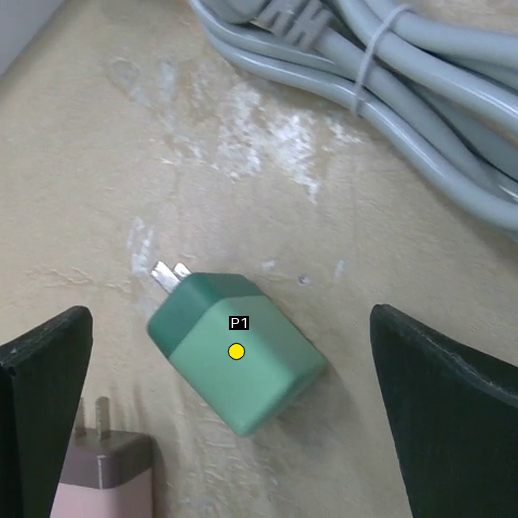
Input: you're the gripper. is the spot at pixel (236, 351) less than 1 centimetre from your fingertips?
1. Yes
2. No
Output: 2.
